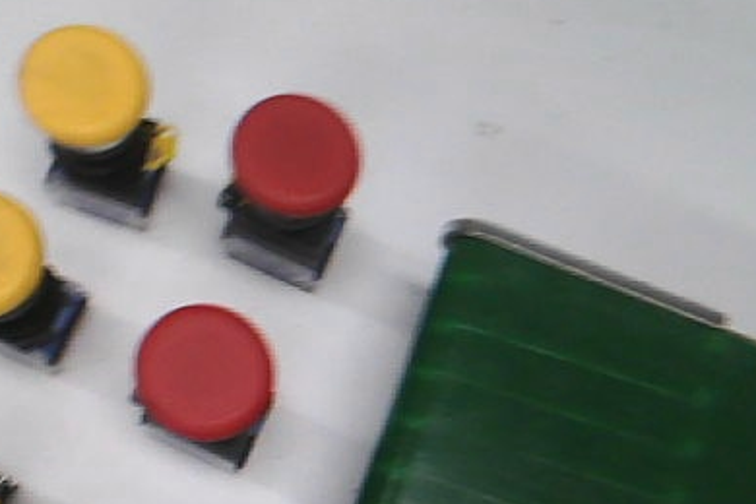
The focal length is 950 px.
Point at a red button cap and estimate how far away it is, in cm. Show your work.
Location: (295, 148)
Edges: (233, 156), (359, 156)
Size in pixels = 359 - 233 = 126 px
Physical size ≈ 3.6 cm
Distance = focal length · physical size / size in pixels = 950 · 3.6 / 126 = 27.1 cm
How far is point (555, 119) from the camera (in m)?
0.362
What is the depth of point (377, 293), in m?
0.342
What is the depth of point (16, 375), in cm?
32.7
